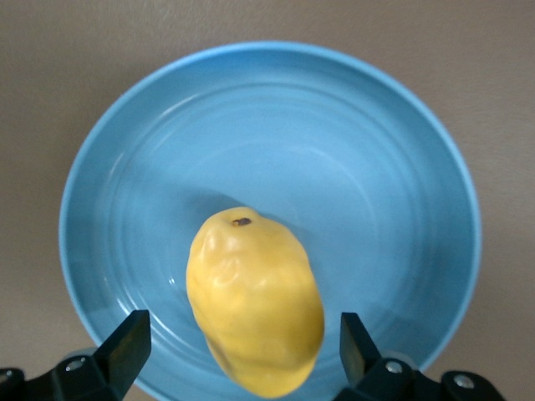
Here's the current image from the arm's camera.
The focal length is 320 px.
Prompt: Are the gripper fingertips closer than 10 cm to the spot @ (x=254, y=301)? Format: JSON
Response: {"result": true}

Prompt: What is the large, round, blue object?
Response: A plate or shallow bowl

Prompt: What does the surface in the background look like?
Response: A plain brownish surface

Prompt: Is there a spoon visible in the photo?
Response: No, there is no spoon visible.

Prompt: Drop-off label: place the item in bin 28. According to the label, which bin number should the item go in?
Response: Bin 28

